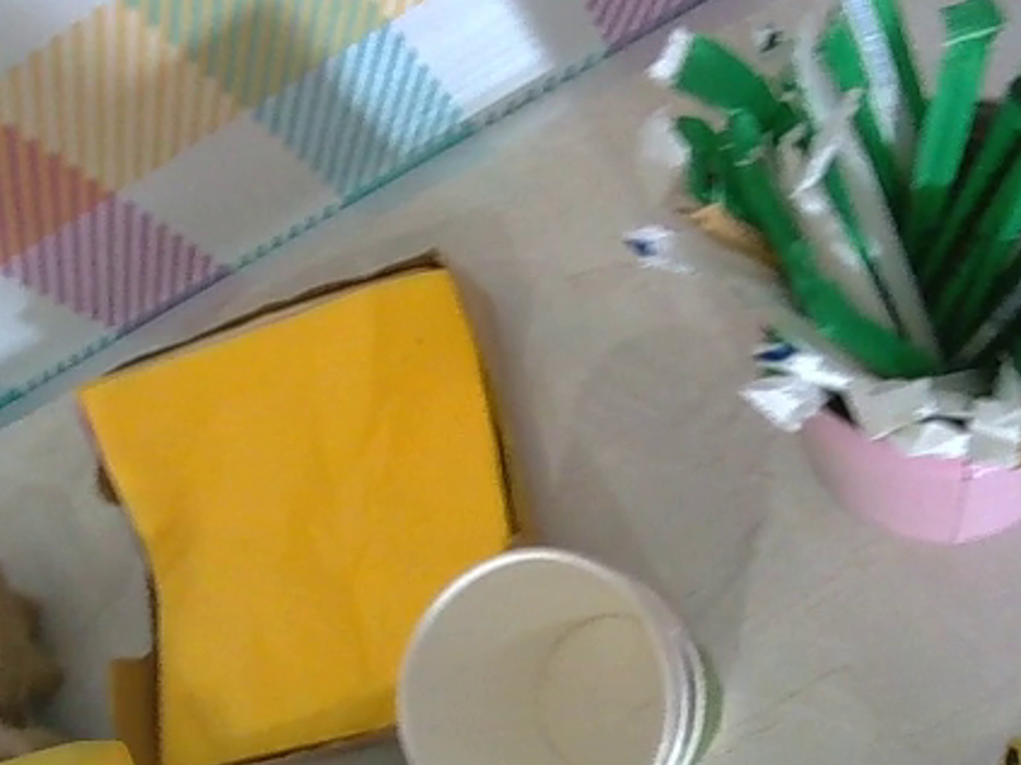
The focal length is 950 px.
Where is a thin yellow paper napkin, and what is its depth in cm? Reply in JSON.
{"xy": [305, 459], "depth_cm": 45.9}
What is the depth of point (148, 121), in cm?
46.9
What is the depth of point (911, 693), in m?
0.377
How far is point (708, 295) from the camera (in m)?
0.452
